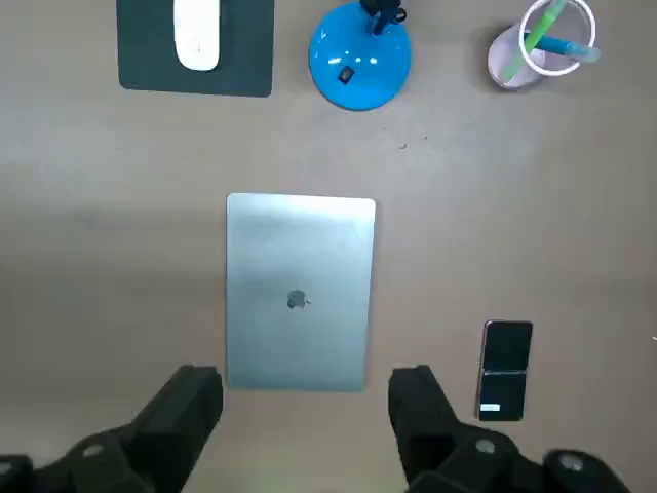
The true width of the black phone is 0.075 m.
The range from the camera to the closed silver laptop is 0.597 m.
Measured point to point, the closed silver laptop seen at x=300, y=292 and the black phone seen at x=507, y=368 are 0.350 m apart.
